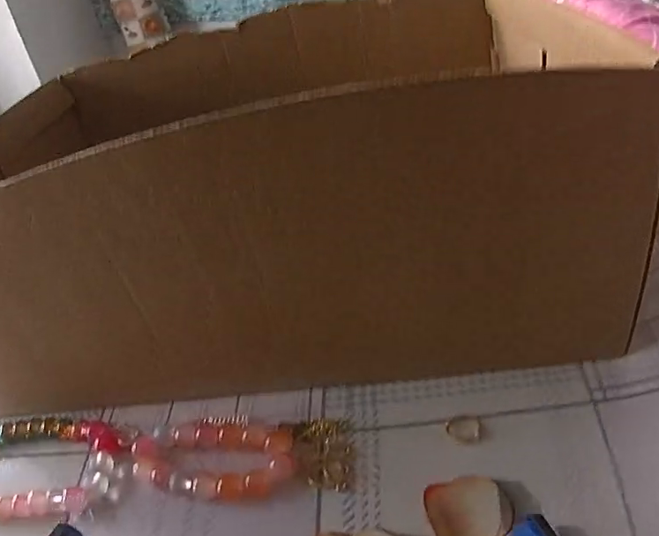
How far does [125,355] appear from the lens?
19.7cm

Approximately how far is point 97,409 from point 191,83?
22.9 cm

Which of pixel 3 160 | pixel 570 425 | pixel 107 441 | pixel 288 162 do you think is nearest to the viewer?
pixel 288 162

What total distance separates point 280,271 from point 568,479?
11.5 centimetres

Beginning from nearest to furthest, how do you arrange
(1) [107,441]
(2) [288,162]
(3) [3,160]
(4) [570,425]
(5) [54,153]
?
(2) [288,162] < (4) [570,425] < (1) [107,441] < (3) [3,160] < (5) [54,153]

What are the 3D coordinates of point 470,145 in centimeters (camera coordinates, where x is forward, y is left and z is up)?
(14.0, -3.8, 3.4)

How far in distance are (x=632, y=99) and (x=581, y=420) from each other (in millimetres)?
109

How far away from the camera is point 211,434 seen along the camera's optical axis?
0.19 m

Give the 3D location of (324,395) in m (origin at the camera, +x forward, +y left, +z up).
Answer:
(0.204, 0.002, -0.049)

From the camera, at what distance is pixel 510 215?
153mm

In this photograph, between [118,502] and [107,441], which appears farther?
[107,441]

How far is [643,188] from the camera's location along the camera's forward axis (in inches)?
5.67

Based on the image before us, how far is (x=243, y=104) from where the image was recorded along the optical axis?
1.178ft

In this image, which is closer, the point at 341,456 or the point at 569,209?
the point at 569,209

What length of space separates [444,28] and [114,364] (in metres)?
0.28

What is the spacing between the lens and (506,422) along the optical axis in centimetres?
17.7

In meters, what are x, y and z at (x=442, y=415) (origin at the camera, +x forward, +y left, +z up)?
(0.186, -0.041, -0.051)

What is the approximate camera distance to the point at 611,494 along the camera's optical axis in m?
0.14

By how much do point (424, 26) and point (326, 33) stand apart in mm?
62

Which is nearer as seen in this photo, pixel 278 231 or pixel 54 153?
pixel 278 231

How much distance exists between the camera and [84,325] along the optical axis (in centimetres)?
18.8

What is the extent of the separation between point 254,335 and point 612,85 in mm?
141

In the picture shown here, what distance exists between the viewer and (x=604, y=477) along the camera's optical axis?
15.1 centimetres
